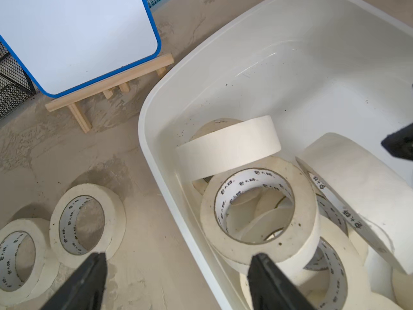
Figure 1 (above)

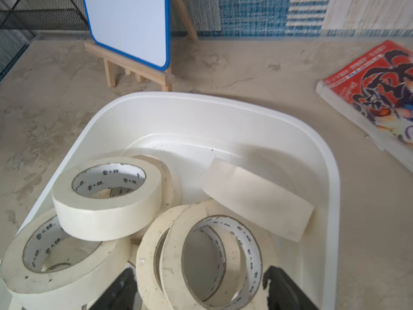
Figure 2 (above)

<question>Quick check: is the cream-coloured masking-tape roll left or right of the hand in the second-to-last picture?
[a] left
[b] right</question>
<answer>a</answer>
